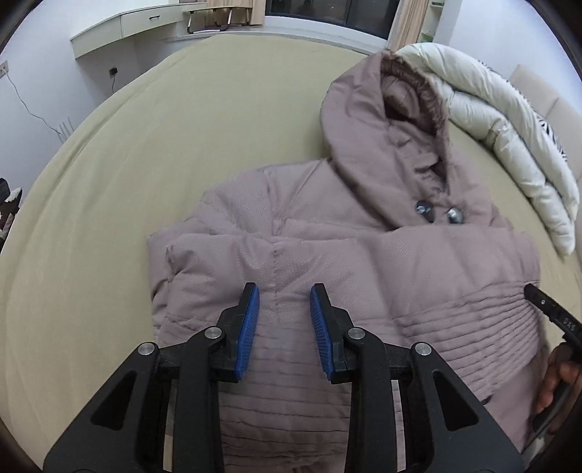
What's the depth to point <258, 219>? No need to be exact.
6 in

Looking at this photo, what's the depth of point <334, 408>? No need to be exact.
3 in

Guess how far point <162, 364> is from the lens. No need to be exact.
2 in

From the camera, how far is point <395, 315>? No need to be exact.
5 in

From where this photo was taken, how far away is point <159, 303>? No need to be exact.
4 in

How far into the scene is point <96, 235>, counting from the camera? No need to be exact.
5 in

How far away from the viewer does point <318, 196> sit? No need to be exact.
7 in

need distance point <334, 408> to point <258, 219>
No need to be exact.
5 in

